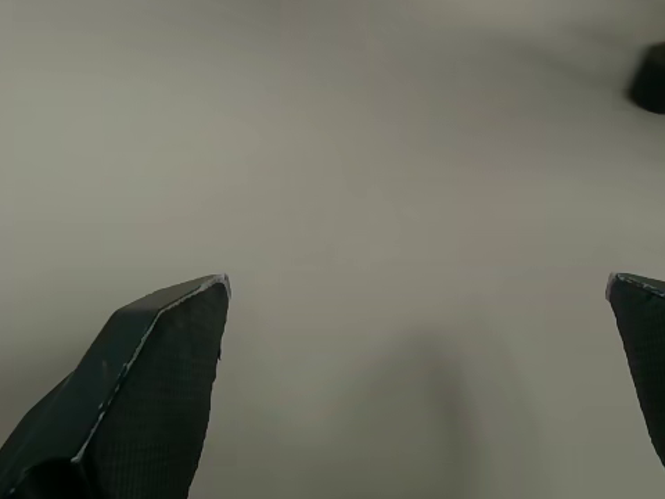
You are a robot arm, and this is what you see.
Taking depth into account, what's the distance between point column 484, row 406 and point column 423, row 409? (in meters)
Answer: 0.014 meters.
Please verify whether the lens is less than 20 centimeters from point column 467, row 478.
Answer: Yep.
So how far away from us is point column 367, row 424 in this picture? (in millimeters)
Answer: 124 millimeters.
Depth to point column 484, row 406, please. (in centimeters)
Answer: 12.7 centimeters.
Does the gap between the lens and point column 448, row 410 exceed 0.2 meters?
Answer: Nope.
